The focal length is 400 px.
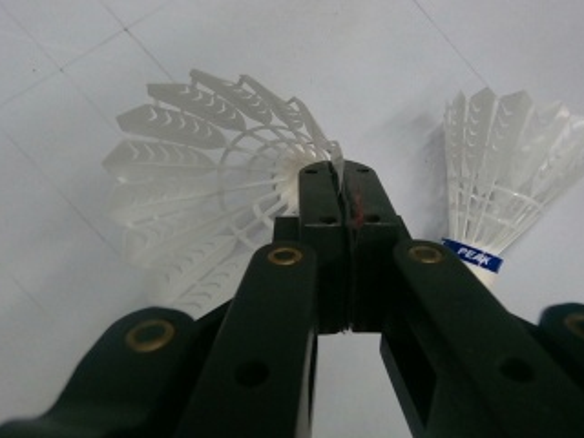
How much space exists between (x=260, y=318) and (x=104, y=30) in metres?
0.152

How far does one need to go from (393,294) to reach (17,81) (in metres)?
0.158

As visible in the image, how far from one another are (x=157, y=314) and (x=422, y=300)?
1.72 inches

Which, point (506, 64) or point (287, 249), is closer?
point (287, 249)

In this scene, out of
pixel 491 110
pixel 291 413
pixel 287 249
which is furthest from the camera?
pixel 491 110

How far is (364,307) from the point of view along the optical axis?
87 mm

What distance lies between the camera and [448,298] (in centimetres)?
6.5

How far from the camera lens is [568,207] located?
193 millimetres

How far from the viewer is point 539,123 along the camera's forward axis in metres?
0.130

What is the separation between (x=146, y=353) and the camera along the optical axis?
0.192 feet

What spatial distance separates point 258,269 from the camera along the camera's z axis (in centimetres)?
7.5

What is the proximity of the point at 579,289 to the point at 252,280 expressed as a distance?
0.618 feet

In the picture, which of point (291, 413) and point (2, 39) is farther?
point (2, 39)

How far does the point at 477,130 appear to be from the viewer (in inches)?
5.62

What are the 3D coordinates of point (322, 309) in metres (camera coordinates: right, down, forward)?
(0.007, 0.020, 0.087)

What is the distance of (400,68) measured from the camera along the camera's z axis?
0.187 meters

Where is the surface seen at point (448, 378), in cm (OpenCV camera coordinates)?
(2.3, 2.3, 5.7)
